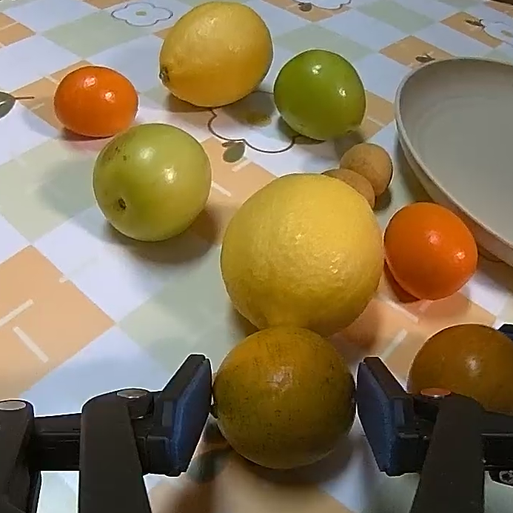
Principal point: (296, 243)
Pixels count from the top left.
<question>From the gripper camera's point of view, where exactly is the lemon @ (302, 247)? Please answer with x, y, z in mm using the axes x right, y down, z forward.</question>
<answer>(7, 2, 172)</answer>
